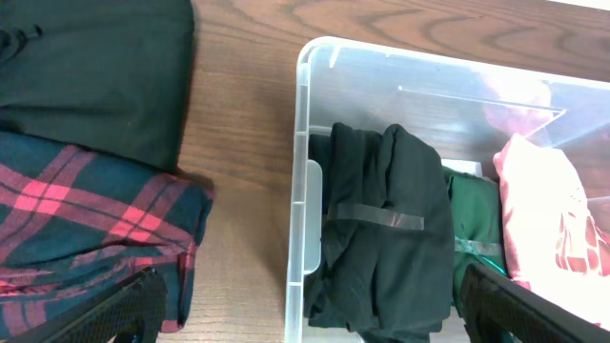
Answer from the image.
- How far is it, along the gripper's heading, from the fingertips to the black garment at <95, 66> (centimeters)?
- 23.6 cm
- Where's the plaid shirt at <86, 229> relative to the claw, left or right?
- left
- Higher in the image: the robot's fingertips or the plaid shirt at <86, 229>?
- the plaid shirt at <86, 229>
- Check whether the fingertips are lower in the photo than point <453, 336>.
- no
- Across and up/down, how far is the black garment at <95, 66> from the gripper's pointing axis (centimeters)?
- 20.2 cm to the left, 3.4 cm up
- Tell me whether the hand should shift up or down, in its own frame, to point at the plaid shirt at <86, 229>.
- down
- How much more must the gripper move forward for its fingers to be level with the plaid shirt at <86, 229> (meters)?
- 0.133 m
